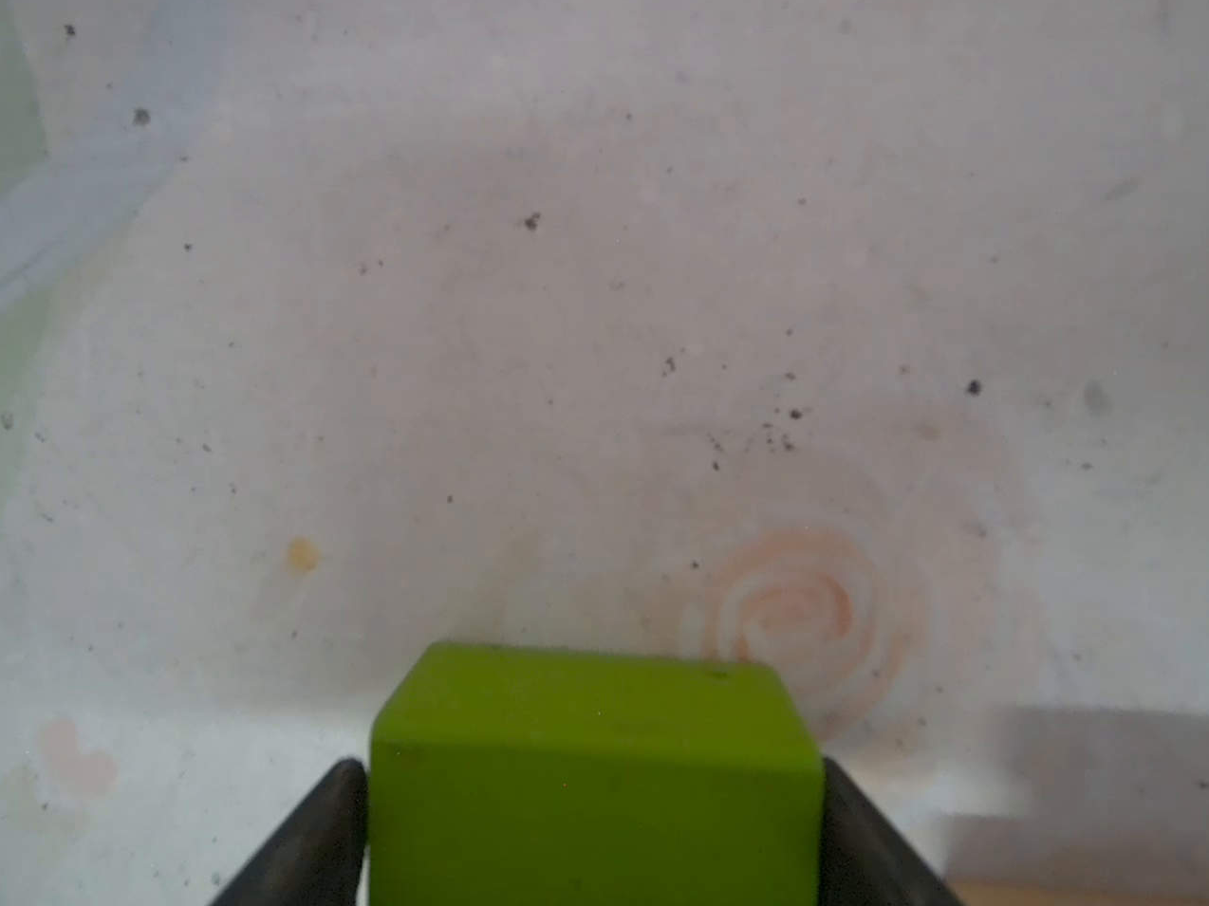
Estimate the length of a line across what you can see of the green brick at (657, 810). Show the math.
Actual size ≈ 5.9 cm
Edge pixels: (369, 789), (820, 822)
Size in the image = √((820 - 369)² + (822 - 789)²) = 452 px
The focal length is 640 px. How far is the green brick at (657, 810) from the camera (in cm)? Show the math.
Depth = focal length · actual size / size in the image = 640 · 5.9 / 452 = 8.4 cm
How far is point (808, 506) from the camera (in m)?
0.110
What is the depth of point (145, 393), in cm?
11.7
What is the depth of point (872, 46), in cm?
10.6
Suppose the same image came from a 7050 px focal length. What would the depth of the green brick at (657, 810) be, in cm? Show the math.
Depth = focal length · actual size / size in the image = 7050 · 5.9 / 452 = 92.0 cm
